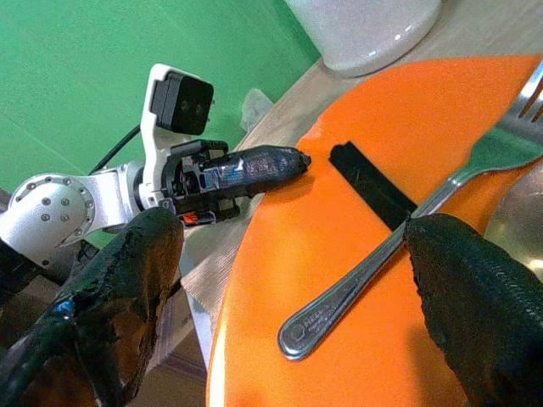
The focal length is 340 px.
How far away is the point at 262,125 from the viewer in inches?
15.63

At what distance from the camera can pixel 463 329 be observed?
0.07 meters

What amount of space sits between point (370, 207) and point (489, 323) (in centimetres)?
14.1

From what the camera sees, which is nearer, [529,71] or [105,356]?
[105,356]

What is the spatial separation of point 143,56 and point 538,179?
0.36 metres

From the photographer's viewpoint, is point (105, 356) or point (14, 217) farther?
point (14, 217)

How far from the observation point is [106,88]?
1.213 feet

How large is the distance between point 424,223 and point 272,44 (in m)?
0.34

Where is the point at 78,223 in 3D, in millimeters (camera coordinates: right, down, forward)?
(-147, 18, 262)

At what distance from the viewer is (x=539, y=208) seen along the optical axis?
140 millimetres

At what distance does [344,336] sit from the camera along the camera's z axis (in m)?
0.17

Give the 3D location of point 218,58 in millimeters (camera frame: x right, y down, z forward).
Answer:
(-58, -155, 376)

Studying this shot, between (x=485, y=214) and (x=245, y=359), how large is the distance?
14.4 centimetres

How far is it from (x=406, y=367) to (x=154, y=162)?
20.1 cm

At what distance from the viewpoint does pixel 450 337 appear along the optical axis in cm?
7.8

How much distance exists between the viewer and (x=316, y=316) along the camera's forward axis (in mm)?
179

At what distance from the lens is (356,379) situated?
15.0 centimetres

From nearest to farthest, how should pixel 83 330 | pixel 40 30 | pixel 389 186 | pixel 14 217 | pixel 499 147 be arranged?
pixel 83 330 → pixel 499 147 → pixel 389 186 → pixel 14 217 → pixel 40 30

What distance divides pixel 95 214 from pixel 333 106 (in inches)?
8.06

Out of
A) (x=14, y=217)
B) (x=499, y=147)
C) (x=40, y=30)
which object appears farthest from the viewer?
(x=40, y=30)

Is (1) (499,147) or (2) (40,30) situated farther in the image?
(2) (40,30)

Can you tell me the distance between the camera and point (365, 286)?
172mm

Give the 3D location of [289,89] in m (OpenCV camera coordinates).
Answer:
(0.022, -0.129, 0.403)
